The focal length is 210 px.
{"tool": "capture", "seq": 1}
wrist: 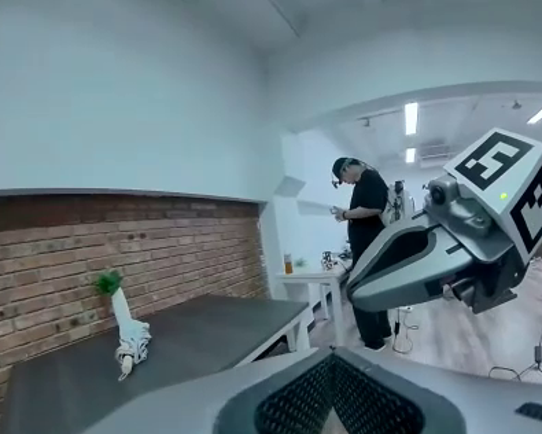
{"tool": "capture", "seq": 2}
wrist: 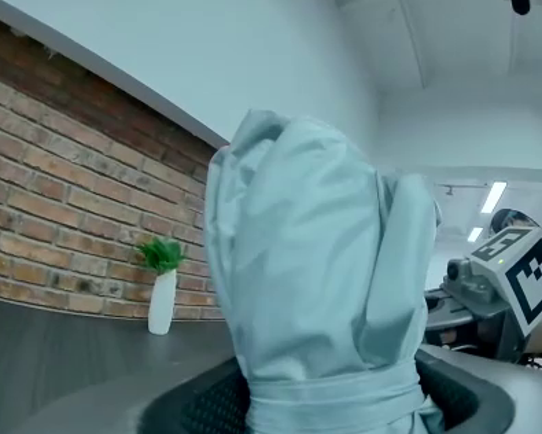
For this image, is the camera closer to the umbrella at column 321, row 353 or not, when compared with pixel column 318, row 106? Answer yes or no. Yes
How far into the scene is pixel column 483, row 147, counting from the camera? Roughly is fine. ~1.1 meters
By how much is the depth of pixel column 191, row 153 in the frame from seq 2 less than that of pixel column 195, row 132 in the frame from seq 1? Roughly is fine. 0.6 meters
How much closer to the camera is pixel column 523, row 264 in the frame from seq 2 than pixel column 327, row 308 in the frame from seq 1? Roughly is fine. 2.2 meters
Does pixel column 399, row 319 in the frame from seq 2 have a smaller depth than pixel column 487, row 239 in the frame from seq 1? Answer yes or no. Yes
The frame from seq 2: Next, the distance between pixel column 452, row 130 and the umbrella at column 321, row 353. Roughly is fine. ~2.1 meters
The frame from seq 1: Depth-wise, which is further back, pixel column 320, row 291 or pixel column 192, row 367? Pixel column 320, row 291
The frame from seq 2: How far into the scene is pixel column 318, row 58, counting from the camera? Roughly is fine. ~1.1 meters
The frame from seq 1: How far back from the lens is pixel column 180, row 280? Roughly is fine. ~1.3 meters
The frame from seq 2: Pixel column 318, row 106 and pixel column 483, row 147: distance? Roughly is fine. ~1.4 meters
